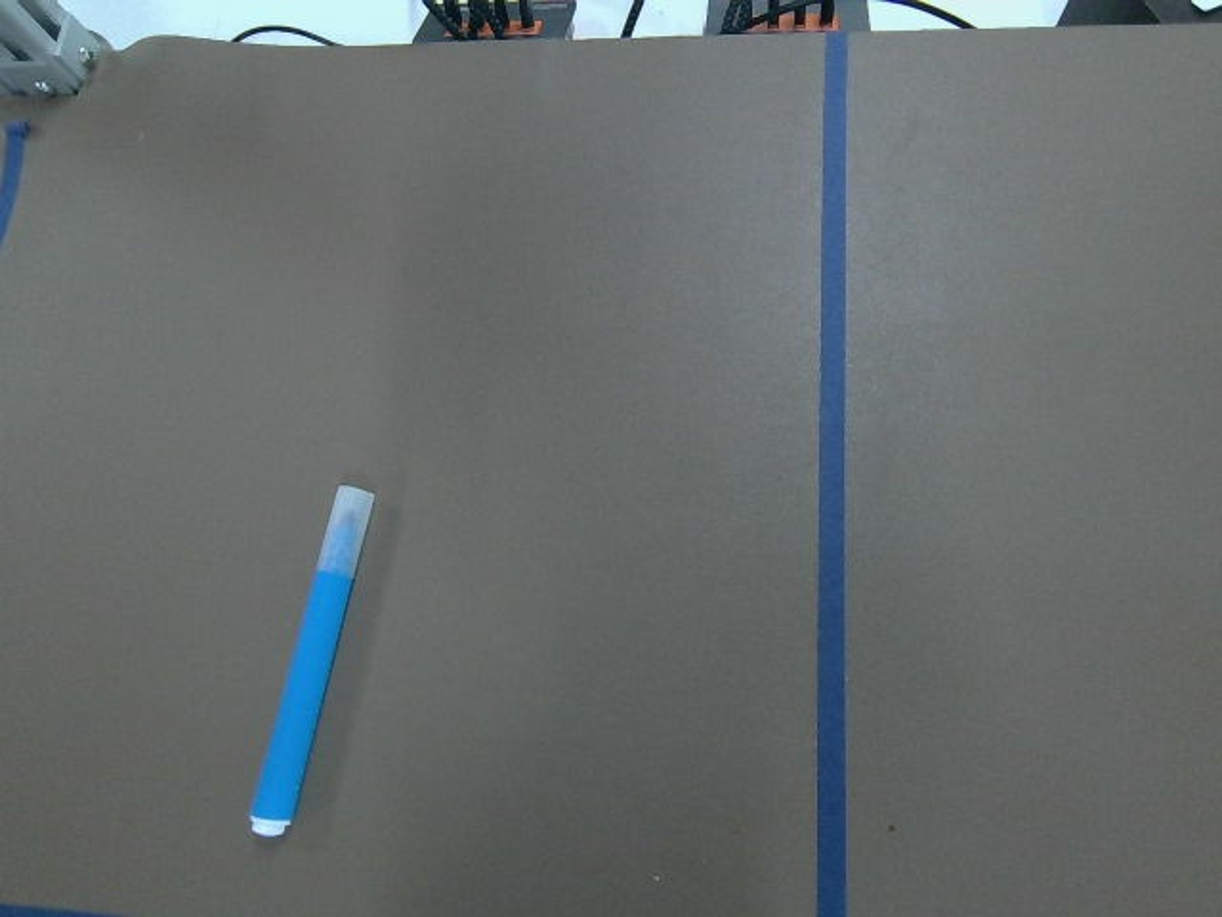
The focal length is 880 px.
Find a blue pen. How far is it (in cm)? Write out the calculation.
Pixel: (273, 807)
Opposite edges: (266, 834), (359, 489)
Size in the image = √((359 - 266)² + (834 - 489)²) = 357 px
Real size ≈ 13.3 cm
Depth = focal length · real size / size in the image = 880 · 13.3 / 357 = 32.8 cm
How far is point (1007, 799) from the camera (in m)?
0.310
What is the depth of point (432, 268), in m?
0.398
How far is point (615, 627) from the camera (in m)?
0.342
